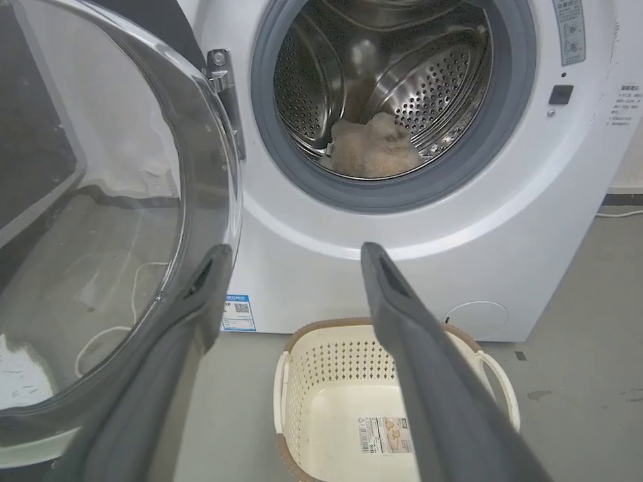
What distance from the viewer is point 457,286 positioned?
1.854ft

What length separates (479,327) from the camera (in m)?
0.627

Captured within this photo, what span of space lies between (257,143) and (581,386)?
709 millimetres

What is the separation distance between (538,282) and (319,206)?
0.382m

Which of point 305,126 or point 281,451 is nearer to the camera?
point 281,451

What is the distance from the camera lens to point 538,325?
0.718 meters

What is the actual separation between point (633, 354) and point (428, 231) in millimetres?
525

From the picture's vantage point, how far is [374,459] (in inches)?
20.21

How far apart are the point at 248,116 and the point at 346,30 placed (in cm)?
40.5

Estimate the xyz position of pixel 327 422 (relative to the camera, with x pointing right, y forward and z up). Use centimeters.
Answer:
(1.1, 55.9, -30.8)

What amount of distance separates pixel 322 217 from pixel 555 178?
320 mm

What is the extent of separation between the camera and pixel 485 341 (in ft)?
2.147

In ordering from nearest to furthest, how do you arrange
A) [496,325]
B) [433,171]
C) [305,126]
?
[433,171]
[496,325]
[305,126]

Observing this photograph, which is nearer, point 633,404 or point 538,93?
point 538,93

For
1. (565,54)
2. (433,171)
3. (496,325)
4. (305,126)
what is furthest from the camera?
(305,126)

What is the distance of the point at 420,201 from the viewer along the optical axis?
1.614ft

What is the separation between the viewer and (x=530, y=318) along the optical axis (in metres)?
0.606

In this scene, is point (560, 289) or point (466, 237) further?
point (560, 289)

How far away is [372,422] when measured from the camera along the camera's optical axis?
558 mm

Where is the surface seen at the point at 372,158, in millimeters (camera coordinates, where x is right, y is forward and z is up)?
(97, 624, 157)

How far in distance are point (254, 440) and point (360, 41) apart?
2.637 feet

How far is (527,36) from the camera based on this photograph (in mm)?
355

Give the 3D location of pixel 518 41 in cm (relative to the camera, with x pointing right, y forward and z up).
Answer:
(21.9, 35.9, 22.1)
